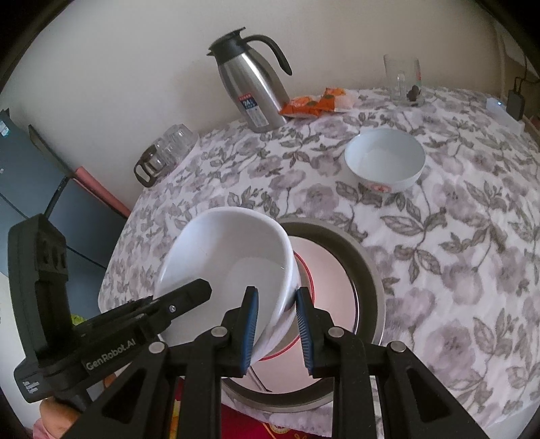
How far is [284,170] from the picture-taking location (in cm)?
37.4

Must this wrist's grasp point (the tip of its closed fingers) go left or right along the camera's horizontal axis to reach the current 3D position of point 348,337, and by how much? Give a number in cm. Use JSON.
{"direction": "right", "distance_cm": 2.9}

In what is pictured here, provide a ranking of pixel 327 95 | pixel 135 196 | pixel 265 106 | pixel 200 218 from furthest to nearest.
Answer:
pixel 135 196 > pixel 265 106 > pixel 327 95 > pixel 200 218

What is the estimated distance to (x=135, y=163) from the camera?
35.96 inches

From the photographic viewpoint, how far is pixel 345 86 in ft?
1.483

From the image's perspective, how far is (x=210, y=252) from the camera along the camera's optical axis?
0.173m

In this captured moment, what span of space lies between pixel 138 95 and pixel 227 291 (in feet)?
2.865

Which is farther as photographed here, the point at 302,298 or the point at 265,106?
the point at 265,106

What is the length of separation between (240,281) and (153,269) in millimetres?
346

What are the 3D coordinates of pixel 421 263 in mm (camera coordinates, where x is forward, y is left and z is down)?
(197, -172, 30)

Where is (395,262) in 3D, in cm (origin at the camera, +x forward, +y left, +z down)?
(21.3, -14.3, 2.9)

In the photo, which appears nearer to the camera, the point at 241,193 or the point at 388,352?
the point at 388,352

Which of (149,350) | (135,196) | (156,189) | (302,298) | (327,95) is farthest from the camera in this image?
(135,196)

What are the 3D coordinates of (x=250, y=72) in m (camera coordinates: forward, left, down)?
(0.350, 0.053, -0.369)

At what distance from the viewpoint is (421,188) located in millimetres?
236

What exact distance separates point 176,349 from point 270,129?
510mm

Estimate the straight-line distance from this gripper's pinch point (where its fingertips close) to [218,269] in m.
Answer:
0.071

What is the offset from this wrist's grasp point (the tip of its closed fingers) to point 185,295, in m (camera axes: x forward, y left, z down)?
(0.009, 0.066, 0.006)

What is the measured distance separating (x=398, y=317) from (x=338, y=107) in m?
0.414

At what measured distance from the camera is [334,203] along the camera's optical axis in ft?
0.936

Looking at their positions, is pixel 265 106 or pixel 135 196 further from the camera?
pixel 135 196

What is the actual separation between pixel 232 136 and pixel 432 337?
63.8 centimetres

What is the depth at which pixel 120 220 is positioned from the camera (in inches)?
51.43

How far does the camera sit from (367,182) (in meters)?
0.226

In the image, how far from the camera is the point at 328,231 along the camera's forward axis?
238 mm

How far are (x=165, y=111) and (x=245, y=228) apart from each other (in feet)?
2.570

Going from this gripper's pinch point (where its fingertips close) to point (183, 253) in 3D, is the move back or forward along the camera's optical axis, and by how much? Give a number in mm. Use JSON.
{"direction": "forward", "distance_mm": 31}
